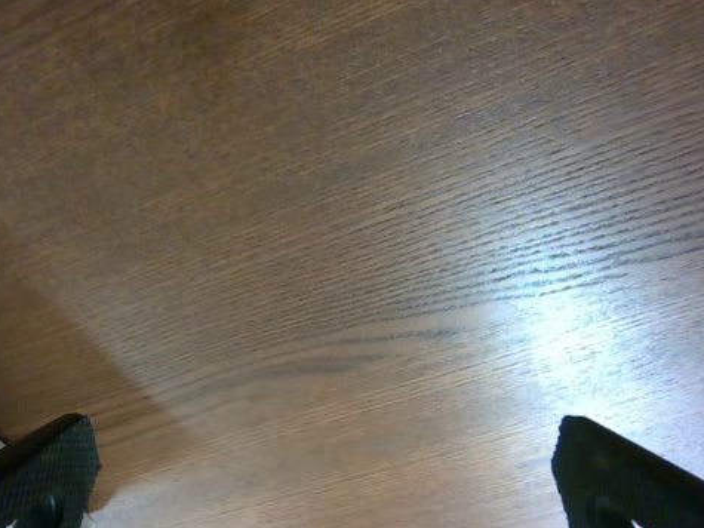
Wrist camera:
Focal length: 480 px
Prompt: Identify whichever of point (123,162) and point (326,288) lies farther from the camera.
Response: point (326,288)

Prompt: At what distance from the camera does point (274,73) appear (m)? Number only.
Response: 0.165

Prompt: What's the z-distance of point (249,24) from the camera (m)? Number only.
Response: 0.157

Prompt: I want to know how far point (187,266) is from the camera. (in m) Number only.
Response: 0.197

